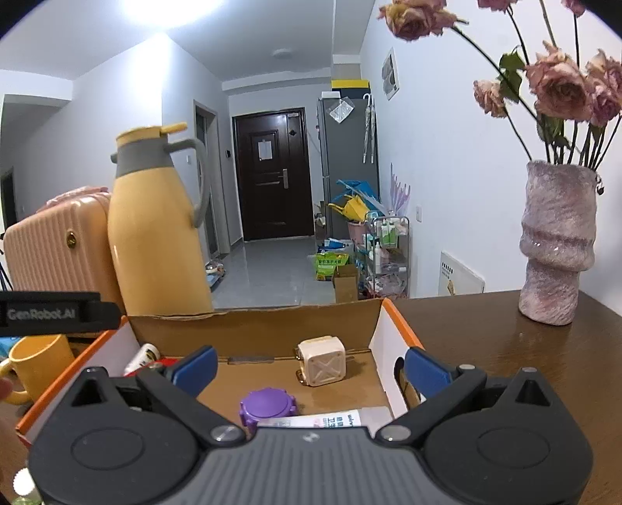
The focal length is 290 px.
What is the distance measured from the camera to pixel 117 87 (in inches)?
77.16

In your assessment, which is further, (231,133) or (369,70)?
(231,133)

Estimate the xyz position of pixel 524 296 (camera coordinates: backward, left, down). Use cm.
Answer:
(-37.9, -34.6, 2.7)

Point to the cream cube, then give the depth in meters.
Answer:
(322, 365), 0.285 meters

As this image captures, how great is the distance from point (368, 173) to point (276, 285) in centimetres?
145.1

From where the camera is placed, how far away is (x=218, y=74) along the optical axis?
330.6cm

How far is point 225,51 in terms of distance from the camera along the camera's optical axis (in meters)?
2.622

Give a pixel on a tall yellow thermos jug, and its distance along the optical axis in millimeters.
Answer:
[155, 232], 335 millimeters

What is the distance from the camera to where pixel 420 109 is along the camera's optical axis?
4.399 feet

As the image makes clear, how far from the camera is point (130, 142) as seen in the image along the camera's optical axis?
0.305 m

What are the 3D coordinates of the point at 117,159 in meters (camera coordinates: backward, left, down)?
(-0.320, 0.280, -0.173)

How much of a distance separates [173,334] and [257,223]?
14.675 feet

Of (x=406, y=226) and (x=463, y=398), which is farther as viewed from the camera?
(x=406, y=226)

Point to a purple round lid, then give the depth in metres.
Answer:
[268,406], 0.243 metres

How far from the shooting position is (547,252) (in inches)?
12.10

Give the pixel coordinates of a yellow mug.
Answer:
(37, 363)

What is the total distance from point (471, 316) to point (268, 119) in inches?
181.86

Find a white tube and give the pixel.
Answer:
[331,420]

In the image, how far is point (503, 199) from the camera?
767 millimetres

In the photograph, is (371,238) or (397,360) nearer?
(397,360)

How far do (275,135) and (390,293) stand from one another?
341.6 cm

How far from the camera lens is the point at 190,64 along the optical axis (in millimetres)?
2528
